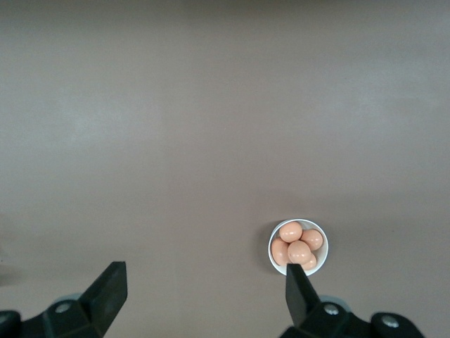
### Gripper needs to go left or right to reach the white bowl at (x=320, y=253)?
right

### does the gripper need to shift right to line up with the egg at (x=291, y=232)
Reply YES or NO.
YES

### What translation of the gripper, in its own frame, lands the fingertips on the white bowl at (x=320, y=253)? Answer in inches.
right: 7.9 inches, down: 5.8 inches and forward: 13.9 inches

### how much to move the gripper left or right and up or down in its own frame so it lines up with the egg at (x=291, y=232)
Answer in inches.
right: 5.4 inches and down: 3.9 inches

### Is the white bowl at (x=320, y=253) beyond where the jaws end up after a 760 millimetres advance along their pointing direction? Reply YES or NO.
NO

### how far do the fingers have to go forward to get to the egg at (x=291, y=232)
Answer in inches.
13.5 inches

